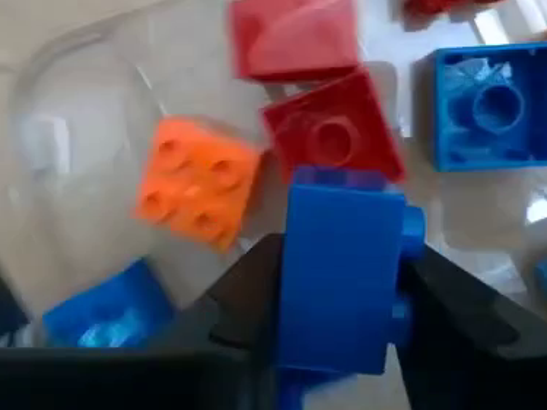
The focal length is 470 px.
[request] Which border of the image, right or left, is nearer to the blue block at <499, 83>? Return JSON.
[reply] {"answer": "right"}
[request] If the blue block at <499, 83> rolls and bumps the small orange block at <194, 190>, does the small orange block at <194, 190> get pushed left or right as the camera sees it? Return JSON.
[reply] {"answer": "left"}
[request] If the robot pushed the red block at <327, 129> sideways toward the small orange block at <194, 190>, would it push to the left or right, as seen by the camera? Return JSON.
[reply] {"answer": "left"}
